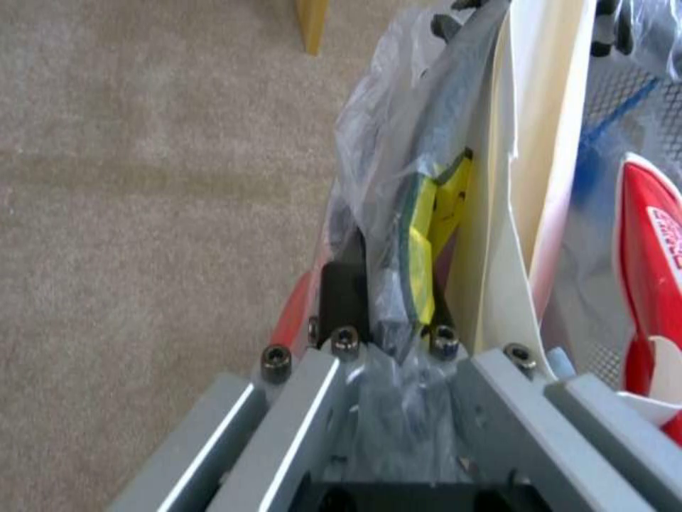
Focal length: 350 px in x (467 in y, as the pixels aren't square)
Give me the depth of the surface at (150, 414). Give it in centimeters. 36.9 cm
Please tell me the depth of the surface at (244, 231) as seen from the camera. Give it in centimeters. 49.3 cm
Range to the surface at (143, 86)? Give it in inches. 21.8 in
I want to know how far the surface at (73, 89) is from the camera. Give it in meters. 0.514 m
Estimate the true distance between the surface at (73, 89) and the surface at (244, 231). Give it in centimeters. 30.8 cm
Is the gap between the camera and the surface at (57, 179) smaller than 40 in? yep
